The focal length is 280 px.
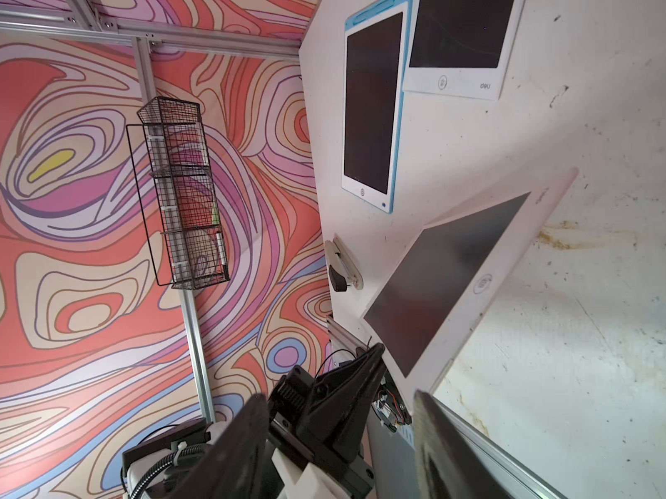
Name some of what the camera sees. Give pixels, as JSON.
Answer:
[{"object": "drawing tablet", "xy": [453, 277]}]

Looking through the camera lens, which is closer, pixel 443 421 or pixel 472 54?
pixel 443 421

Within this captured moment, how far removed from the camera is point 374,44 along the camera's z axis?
0.460 meters

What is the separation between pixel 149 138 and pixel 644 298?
0.876 m

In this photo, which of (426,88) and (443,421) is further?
(426,88)

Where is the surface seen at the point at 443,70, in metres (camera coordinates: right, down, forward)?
(0.136, -0.204, 0.336)

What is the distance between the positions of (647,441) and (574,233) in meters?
0.157

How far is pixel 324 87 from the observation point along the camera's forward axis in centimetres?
67.1

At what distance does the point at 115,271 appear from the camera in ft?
2.286

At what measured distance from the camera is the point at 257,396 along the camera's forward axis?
3.68 inches

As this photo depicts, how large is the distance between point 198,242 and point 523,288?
702 millimetres

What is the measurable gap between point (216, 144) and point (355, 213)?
43.2 cm

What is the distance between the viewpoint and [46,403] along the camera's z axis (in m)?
0.662

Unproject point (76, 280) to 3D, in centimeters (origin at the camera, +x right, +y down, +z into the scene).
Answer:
(-59.4, 6.8, 67.1)

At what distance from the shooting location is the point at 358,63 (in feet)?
1.679

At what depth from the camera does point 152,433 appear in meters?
0.743

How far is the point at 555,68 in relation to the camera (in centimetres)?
23.0

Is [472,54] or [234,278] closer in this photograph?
[472,54]
